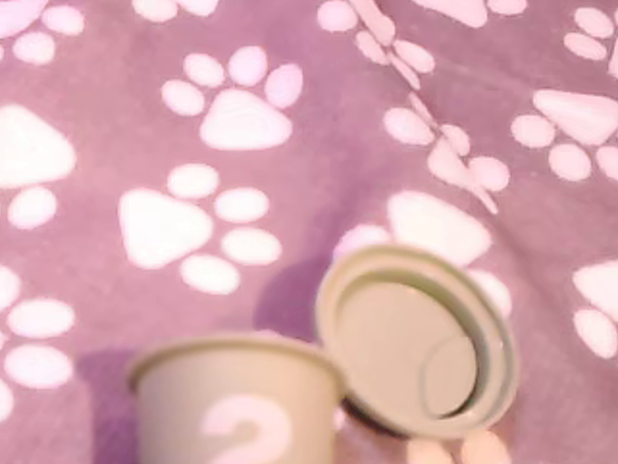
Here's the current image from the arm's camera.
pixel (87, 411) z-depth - 0.140 m
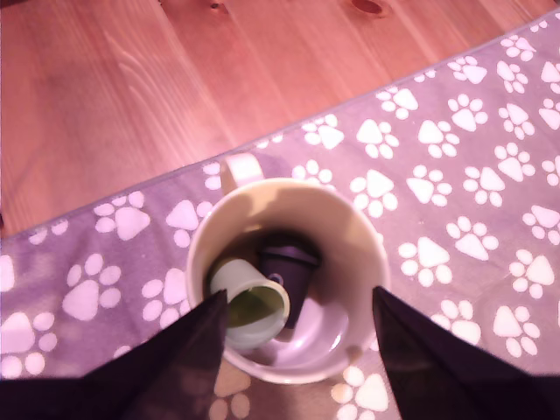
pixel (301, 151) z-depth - 0.269 m
